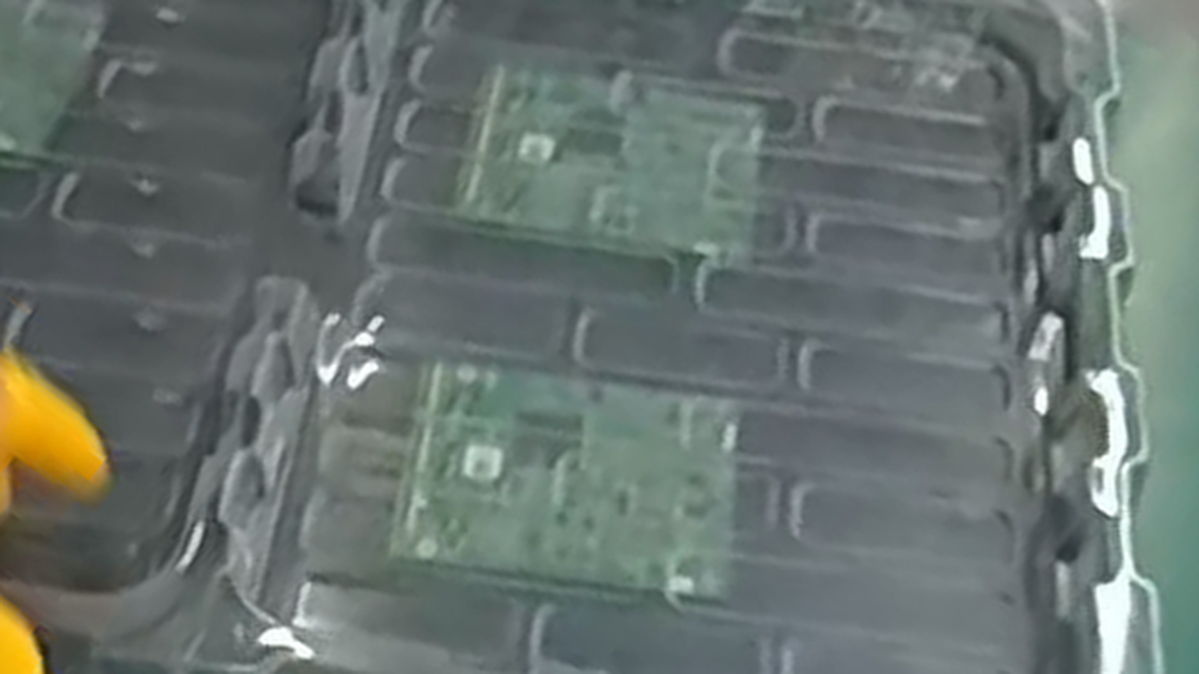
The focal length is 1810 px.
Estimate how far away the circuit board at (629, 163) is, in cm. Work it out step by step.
Endpoints: (465, 145), (760, 182)
True size ≈ 9.6 cm
Apparent size = √((760 - 465)² + (182 - 145)²) = 297 px
Depth = focal length × true size / apparent size = 1810 × 9.6 / 297 = 58.5 cm
